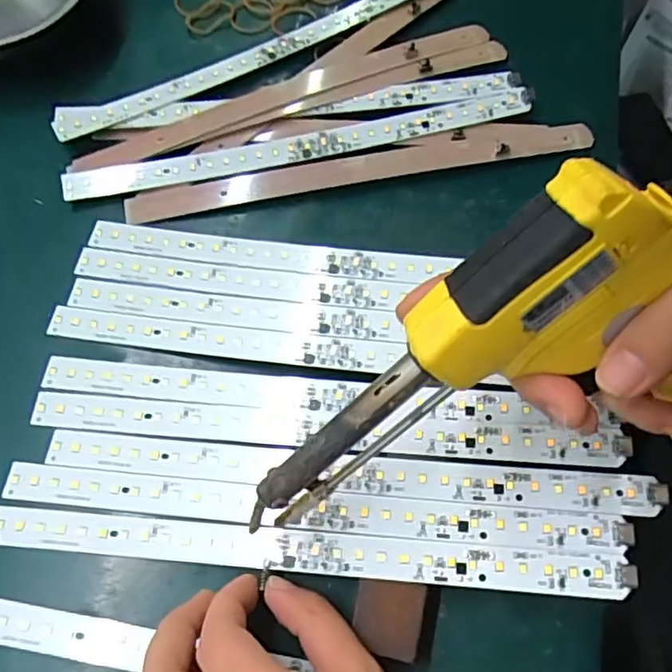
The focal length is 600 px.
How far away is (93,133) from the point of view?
379 mm

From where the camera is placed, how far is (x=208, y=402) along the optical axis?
305 millimetres

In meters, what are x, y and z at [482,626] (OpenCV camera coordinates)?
(0.066, 0.130, 0.264)

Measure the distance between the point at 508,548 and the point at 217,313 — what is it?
0.187 metres

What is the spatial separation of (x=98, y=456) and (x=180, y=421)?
42 millimetres

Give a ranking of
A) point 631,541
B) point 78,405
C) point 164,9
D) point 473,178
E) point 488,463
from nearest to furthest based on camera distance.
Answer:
point 631,541, point 488,463, point 78,405, point 473,178, point 164,9

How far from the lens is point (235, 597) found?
0.799 ft

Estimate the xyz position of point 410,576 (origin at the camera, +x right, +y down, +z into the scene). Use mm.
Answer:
(32, 103, 255)

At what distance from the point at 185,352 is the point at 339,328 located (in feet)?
0.269

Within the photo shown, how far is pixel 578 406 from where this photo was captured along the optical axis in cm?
19.9

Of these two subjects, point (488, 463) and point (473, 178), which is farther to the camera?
point (473, 178)

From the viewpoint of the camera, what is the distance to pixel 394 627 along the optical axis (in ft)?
0.830

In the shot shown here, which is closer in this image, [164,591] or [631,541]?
[631,541]

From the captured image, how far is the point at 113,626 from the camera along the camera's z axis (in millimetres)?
272

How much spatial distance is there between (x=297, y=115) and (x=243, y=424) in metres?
0.201

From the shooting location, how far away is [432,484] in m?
0.270

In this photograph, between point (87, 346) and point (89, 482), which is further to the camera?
point (87, 346)

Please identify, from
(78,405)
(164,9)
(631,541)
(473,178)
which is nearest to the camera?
(631,541)

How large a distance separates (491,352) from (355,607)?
13.8 cm

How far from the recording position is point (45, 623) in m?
0.274

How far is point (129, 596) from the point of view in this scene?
10.89 inches

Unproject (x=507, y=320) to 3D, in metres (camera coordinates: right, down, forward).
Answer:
(0.053, -0.005, 0.181)

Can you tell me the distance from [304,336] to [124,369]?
9.5cm
